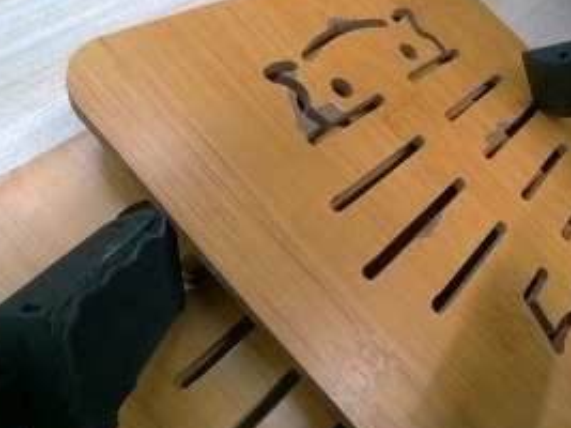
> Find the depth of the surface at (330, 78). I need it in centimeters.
Estimated at 11.7 cm.
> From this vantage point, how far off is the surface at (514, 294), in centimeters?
10.4 cm or so.
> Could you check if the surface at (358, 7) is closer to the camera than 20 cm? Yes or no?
yes
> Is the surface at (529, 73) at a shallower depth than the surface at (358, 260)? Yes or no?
no
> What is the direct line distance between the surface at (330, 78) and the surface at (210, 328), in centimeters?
roughly 6.7 cm
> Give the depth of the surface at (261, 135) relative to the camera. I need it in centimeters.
Approximately 10.3 cm.
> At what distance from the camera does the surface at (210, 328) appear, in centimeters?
Roughly 10.3 cm.
